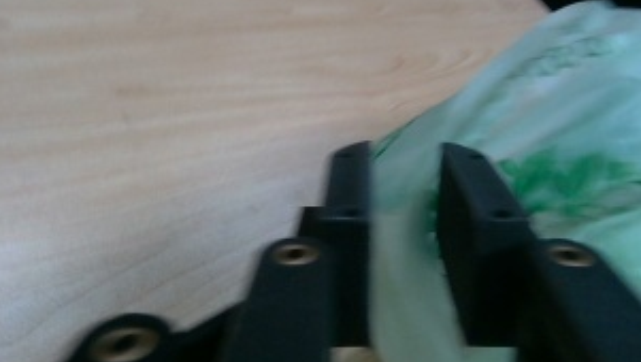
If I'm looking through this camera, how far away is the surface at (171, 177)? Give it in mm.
About 233 mm
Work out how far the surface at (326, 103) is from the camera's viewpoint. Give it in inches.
About 12.0 in
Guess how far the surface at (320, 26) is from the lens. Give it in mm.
About 350 mm
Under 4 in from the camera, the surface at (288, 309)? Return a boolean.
True
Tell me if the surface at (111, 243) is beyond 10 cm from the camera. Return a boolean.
True
